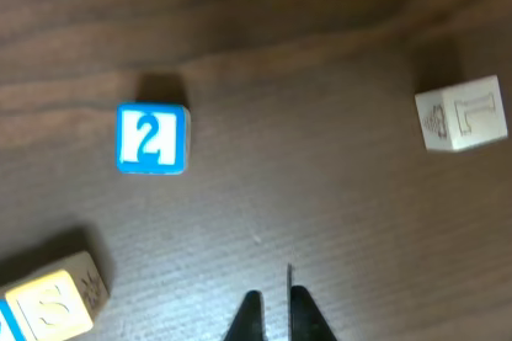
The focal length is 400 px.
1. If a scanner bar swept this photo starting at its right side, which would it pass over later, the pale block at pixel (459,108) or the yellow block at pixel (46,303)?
The yellow block
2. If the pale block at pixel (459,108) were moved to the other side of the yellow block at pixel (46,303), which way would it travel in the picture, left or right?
Left
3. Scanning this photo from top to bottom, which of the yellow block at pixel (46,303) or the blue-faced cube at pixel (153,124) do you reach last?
The yellow block
